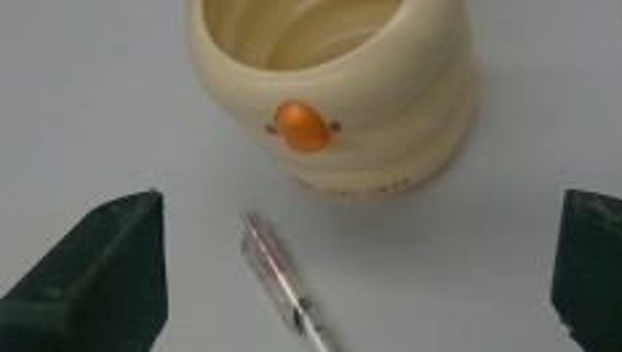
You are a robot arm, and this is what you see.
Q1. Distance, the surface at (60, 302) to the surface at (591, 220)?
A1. 7.4 centimetres

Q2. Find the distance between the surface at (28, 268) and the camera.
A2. 31.2 centimetres

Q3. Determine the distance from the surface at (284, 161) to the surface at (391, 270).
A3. 7.0 centimetres

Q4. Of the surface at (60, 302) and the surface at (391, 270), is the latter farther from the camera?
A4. yes

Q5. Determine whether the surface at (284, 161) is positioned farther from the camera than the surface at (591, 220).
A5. yes

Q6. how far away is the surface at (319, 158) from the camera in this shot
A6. 21.1 centimetres

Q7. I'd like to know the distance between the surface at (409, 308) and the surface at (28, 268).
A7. 20.8 centimetres

